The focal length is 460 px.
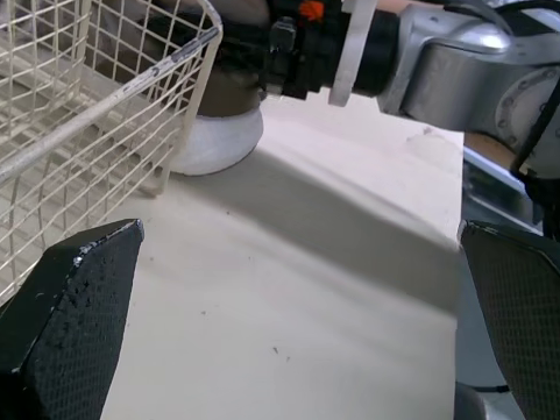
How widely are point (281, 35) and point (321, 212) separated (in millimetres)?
124

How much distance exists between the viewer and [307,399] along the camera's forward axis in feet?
0.698

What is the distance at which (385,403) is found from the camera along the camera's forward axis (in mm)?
228

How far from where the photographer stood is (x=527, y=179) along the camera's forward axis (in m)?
0.278

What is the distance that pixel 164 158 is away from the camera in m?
0.241

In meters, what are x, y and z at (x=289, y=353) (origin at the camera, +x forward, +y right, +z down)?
(0.226, 0.004, 0.070)

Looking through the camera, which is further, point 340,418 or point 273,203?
point 273,203

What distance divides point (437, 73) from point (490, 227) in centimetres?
16.4

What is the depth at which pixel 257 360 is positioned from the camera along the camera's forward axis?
0.216 m

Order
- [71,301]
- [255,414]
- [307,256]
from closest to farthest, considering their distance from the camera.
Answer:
[71,301]
[255,414]
[307,256]

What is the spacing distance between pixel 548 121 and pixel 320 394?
175 mm

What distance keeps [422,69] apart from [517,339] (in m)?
0.184

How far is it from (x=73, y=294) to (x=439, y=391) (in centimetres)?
22.8

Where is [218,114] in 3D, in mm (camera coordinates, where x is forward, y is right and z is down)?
(265, -36, -56)

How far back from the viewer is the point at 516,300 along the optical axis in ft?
0.269

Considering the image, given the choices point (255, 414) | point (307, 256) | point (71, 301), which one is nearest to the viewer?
point (71, 301)

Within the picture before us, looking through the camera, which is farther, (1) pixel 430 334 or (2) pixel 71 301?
(1) pixel 430 334

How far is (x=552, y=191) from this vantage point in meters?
0.276

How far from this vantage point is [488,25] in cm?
23.7

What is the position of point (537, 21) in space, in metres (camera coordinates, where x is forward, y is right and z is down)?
(0.245, 0.137, -0.100)

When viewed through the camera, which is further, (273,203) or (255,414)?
(273,203)

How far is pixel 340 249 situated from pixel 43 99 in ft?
0.639

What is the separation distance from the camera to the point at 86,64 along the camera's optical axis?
237mm
